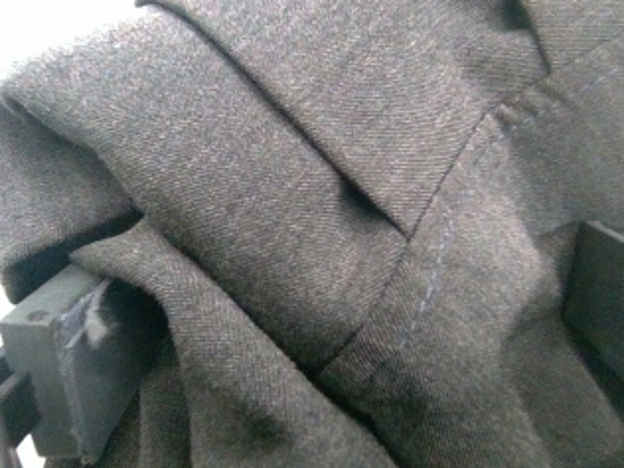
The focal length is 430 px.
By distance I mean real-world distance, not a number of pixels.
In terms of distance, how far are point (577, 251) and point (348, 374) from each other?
58mm

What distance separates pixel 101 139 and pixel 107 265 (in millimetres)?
21

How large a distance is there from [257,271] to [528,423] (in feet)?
0.192

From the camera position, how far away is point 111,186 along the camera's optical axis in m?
0.078

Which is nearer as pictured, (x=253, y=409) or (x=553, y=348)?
(x=253, y=409)

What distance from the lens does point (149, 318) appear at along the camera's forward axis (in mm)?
82

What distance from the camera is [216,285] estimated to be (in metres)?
0.073

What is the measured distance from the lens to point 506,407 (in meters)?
0.077

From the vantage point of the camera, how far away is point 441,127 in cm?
8.2

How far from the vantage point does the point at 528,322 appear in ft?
0.283

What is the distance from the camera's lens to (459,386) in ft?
0.243

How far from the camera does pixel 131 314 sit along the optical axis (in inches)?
3.07

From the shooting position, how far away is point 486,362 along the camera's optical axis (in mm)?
77

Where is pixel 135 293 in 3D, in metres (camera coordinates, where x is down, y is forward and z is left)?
(0.011, 0.078, 0.032)

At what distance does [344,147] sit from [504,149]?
0.036 m

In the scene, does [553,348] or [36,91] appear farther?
[553,348]

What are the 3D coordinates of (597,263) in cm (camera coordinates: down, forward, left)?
(0.6, 8.7, -5.9)

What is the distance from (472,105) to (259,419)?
7.0 centimetres

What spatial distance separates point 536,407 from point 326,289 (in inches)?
1.99

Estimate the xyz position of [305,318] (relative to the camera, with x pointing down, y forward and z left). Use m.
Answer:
(0.014, 0.072, 0.001)
